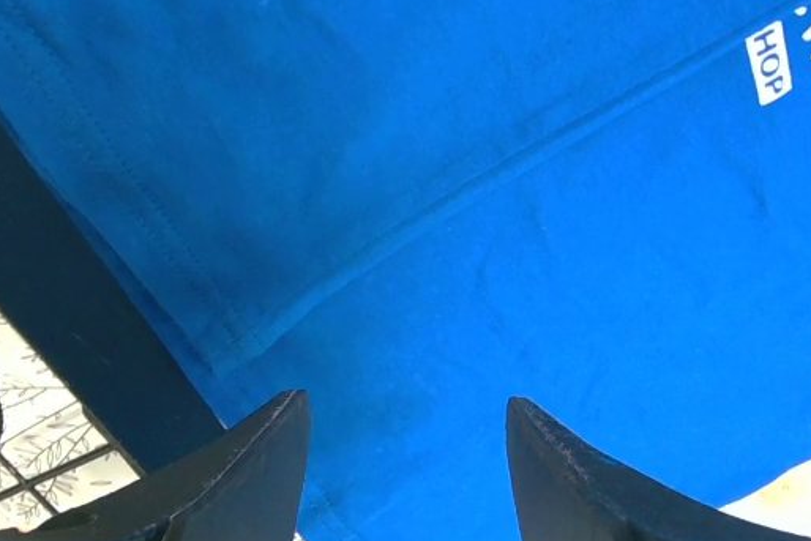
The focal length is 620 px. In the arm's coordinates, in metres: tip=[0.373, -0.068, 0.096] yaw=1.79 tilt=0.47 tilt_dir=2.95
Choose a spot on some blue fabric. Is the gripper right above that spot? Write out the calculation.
Blue fabric: pixel (417, 186)
Where the gripper would land: (362, 288)
Offset right in the picture ≈ 0.019 m
Offset up in the picture ≈ 0.035 m
Picture right, in the arm's axes = (cos(yaw), sin(yaw)) = (cos(1.79), sin(1.79)) = (-0.217, 0.976)
Picture up, in the arm's axes = (-sin(yaw), cos(yaw)) = (-0.976, -0.217)
Move = offset right × picture right + offset up × picture up = 0.019 × (-0.217, 0.976) + 0.035 × (-0.976, -0.217) = (-0.038, 0.011) m
Goal = tip + move = (0.373, -0.068) + (-0.038, 0.011) = (0.335, -0.057) m
Distance to move = √((-0.038)² + 0.011²) = 0.040 m
Lined up (within 0.02 m)? 0.040 ≥ 0.02, so no
